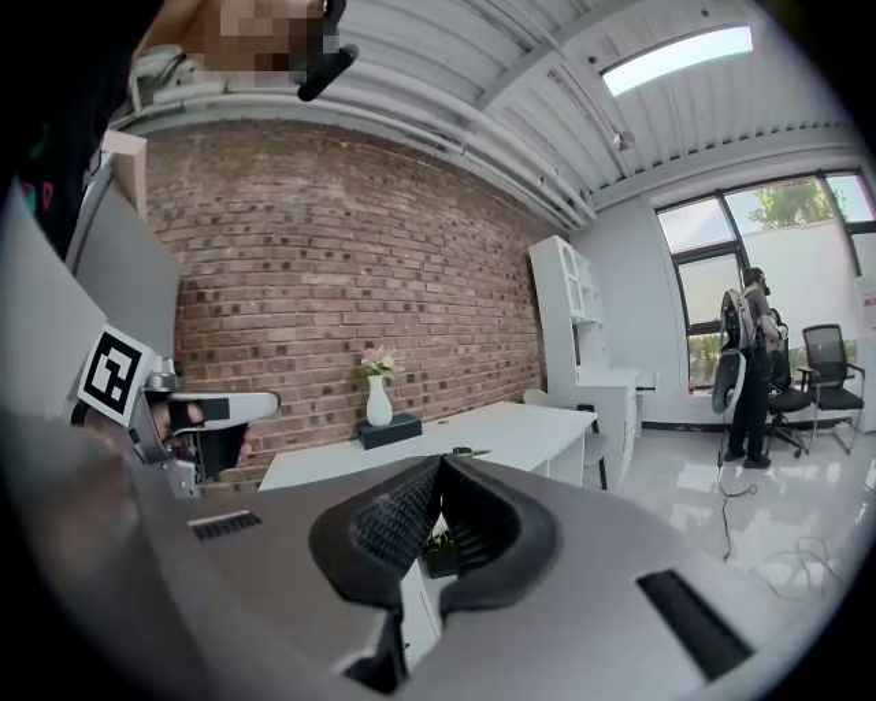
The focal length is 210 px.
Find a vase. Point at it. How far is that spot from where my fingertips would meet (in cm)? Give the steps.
Where the fingertips would meet: at (428, 450), depth ≈ 10.7 cm
Vase: at (378, 412), depth ≈ 79.2 cm
Ahead = object depth - fingertip depth = 79.2 - 10.7 = 68.5 cm
Right of the fingertips ≈ -24.6 cm
Down from the fingertips ≈ 18.7 cm
Straight-line distance = √(ahead² + right² + down²) = √(68.5² + (-24.6)² + 18.7²) = 75.1 cm
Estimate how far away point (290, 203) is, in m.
0.728
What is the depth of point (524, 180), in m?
1.540
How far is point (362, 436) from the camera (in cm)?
72.4
